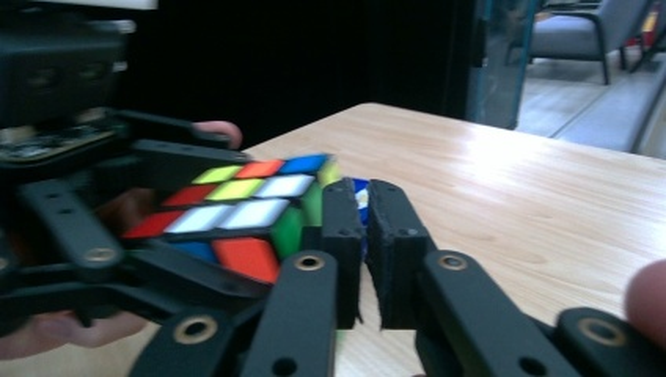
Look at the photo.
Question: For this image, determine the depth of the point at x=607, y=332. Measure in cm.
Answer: The depth is 5.4 centimeters.

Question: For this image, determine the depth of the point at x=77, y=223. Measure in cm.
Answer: The depth is 9.9 centimeters.

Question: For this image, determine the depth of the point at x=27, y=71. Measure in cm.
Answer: The depth is 10.2 centimeters.

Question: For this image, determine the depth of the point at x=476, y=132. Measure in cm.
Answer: The depth is 50.0 centimeters.

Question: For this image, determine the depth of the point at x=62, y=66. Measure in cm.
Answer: The depth is 11.1 centimeters.

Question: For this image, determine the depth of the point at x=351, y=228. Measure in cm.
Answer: The depth is 7.9 centimeters.

